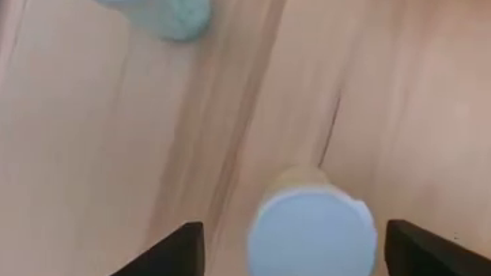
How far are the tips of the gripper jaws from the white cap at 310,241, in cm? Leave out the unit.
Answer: 2.3
